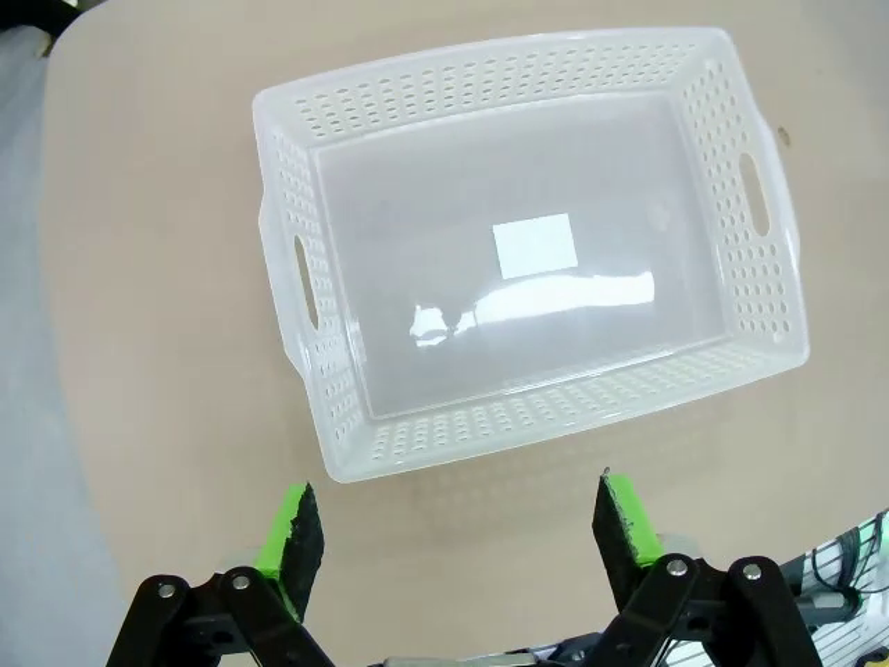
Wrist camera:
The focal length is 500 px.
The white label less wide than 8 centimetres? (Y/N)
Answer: Y.
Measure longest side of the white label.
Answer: 5.1 centimetres.
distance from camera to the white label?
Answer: 31.6 centimetres.
